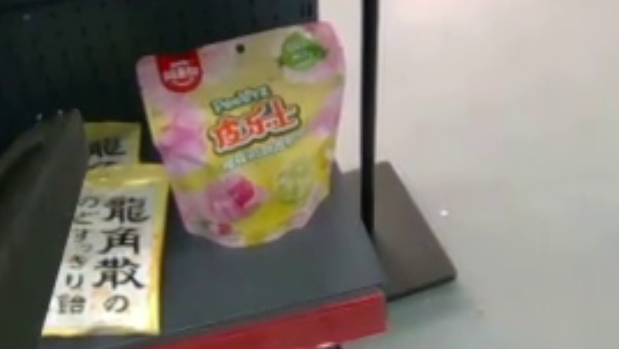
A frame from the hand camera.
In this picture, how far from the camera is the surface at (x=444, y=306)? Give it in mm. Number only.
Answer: 1334
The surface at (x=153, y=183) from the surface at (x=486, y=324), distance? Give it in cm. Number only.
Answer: 75.6
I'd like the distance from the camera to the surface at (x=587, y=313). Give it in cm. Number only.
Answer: 133.0
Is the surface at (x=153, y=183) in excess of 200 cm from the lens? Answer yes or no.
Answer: No.
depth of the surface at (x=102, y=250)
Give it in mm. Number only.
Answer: 701
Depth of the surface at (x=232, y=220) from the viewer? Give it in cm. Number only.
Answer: 71.1
